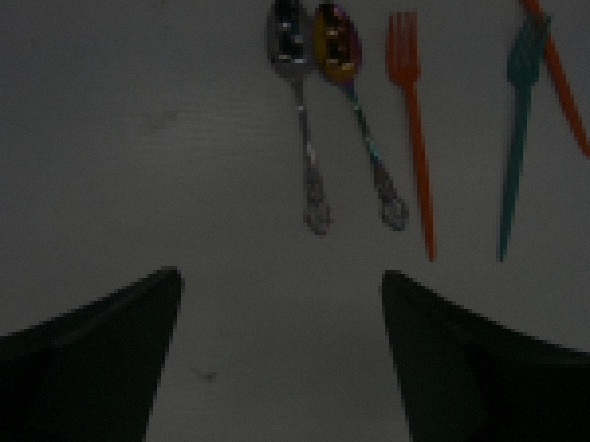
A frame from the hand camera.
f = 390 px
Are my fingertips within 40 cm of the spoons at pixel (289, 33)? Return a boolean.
true

